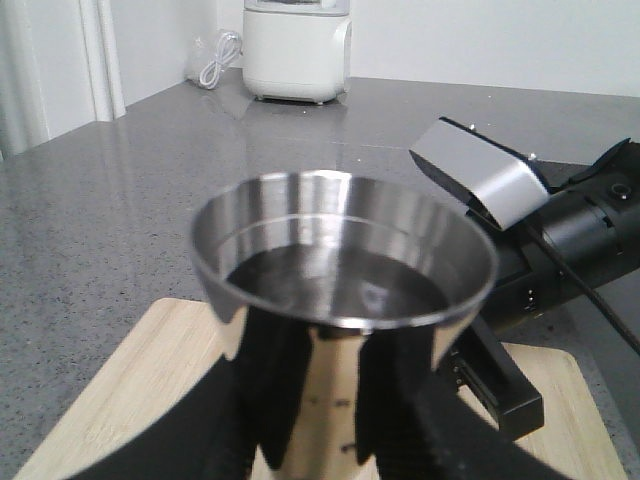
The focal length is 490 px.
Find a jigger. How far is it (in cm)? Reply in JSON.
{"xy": [343, 280], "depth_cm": 11.1}
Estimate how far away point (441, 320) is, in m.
0.069
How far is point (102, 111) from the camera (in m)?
0.753
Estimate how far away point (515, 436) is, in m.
0.205
